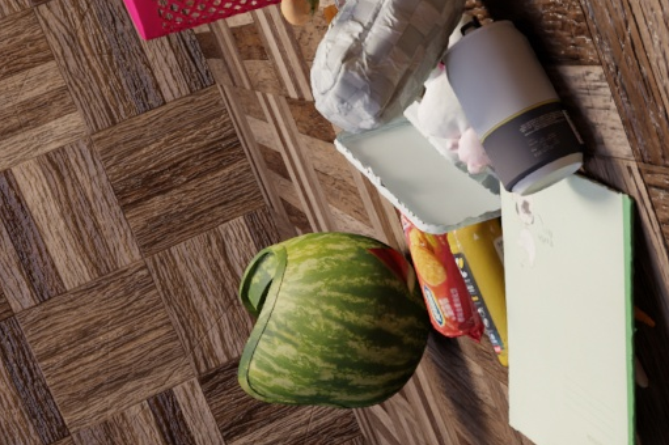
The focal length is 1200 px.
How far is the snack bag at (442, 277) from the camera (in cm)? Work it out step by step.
Edges: (401, 213), (454, 337)
Actual span: about 13.6 cm
Span in the image = sqrt((454 - 401)^2 + (337 - 213)^2) = 135 px
Distance from the camera = focal length * actual span / span in the image = 1200 * 13.6 / 135 = 120.9 cm
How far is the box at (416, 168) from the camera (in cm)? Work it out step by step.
Edges: (335, 140), (499, 214)
Actual span: about 16.0 cm
Span in the image = sqrt((499 - 335)^2 + (214 - 140)^2) = 180 px
Distance from the camera = focal length * actual span / span in the image = 1200 * 16.0 / 180 = 106.7 cm
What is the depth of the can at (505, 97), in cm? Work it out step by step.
Edges: (471, 27), (552, 184)
Actual span: about 12.6 cm
Span in the image = sqrt((552 - 471)^2 + (184 - 27)^2) = 177 px
Distance from the camera = focal length * actual span / span in the image = 1200 * 12.6 / 177 = 85.4 cm
